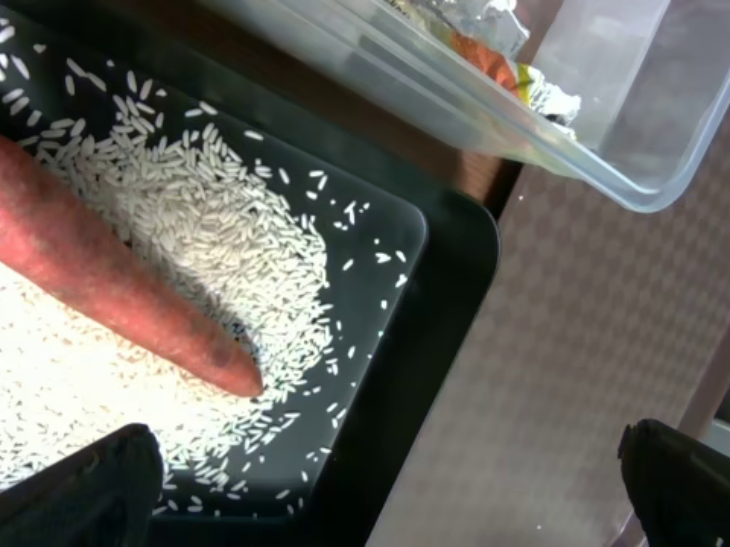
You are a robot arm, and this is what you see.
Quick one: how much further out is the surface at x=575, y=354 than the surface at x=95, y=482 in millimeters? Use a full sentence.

From the viewpoint, the surface at x=575, y=354 is farther than the surface at x=95, y=482 by approximately 227 millimetres.

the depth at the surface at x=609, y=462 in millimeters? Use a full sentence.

From where the picture was taken, the surface at x=609, y=462 is about 360 millimetres away.

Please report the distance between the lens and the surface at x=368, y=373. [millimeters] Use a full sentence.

In camera coordinates, the surface at x=368, y=373 has a depth of 238 millimetres.

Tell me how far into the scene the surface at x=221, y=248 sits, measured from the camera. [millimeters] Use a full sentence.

The range from the camera to the surface at x=221, y=248 is 188 millimetres.

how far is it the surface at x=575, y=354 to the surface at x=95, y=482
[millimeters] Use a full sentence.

The distance of the surface at x=575, y=354 from the surface at x=95, y=482 is about 286 millimetres.

